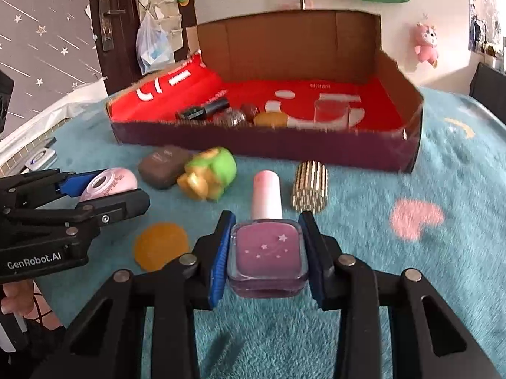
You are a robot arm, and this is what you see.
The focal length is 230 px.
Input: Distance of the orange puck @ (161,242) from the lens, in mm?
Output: 120 mm.
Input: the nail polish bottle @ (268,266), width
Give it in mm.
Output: 33 mm.
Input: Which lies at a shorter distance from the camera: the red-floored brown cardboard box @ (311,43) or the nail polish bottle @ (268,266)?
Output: The nail polish bottle.
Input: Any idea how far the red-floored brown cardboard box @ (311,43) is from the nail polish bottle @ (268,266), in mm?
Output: 379 mm.
